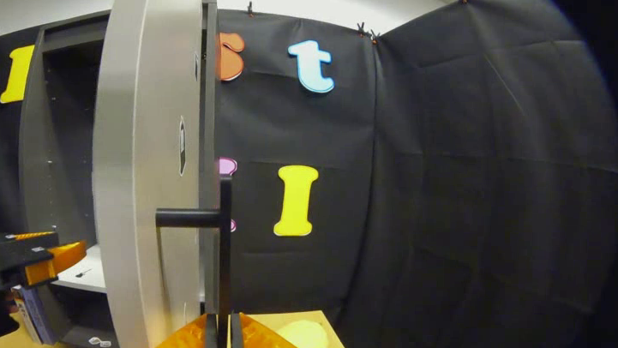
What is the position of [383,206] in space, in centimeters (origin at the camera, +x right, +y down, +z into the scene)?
(33.7, 15.1, 118.6)

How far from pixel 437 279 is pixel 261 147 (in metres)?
0.890

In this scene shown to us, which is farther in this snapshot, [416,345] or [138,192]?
[416,345]

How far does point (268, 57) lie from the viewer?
3.499ft

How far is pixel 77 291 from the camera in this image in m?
0.469

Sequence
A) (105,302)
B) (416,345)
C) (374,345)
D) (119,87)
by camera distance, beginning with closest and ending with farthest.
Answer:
(119,87) → (105,302) → (416,345) → (374,345)

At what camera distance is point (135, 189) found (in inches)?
3.34

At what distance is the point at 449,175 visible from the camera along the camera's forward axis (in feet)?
2.997

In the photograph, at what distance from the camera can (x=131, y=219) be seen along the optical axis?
83mm

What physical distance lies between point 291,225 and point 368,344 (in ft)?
2.507

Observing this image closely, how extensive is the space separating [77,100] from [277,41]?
86.1 centimetres

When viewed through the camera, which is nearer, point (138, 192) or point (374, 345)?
point (138, 192)

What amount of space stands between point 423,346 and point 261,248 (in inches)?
32.98

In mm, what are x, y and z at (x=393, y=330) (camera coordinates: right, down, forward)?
(423, 718, 972)

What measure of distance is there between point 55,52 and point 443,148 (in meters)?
1.200

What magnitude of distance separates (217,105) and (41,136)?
15.58 inches

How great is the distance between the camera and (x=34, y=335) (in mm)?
346

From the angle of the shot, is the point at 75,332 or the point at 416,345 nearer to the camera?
the point at 75,332

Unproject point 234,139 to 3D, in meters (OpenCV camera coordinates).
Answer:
(-0.280, -0.153, 1.018)

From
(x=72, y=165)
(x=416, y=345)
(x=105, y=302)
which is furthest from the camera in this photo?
(x=416, y=345)

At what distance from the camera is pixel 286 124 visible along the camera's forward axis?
109.5cm

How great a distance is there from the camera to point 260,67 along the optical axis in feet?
3.453

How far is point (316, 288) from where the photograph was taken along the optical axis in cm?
118.8
